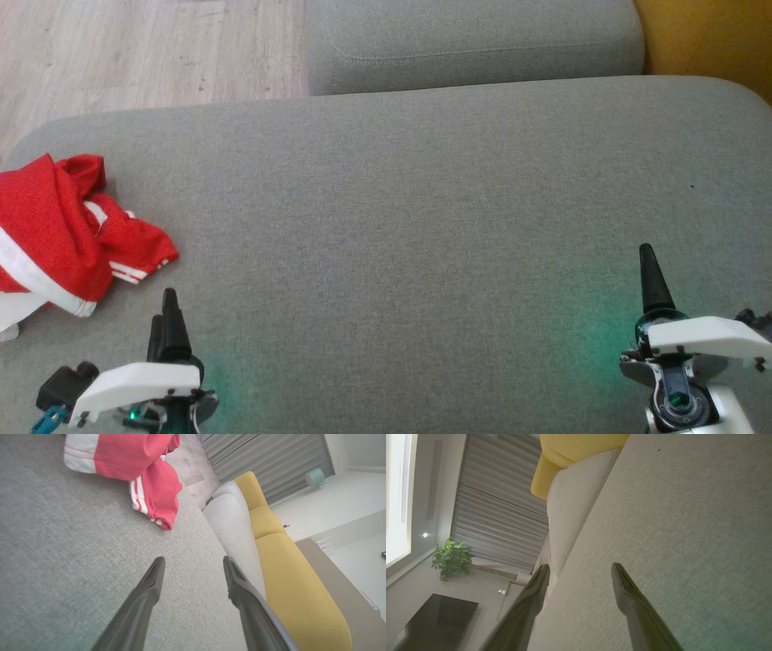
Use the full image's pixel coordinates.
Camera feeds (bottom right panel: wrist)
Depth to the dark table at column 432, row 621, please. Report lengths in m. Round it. The dark table at column 432, row 621 sits about 1.97 meters away.
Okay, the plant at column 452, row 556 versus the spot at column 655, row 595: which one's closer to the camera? The spot at column 655, row 595, I think.
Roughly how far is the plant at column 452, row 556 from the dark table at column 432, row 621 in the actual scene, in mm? Just about 1258 millimeters.
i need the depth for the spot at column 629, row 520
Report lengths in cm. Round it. Somewhere near 21 centimeters.
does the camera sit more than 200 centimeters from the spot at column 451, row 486 Yes.
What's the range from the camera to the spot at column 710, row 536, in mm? 117 millimeters or so.
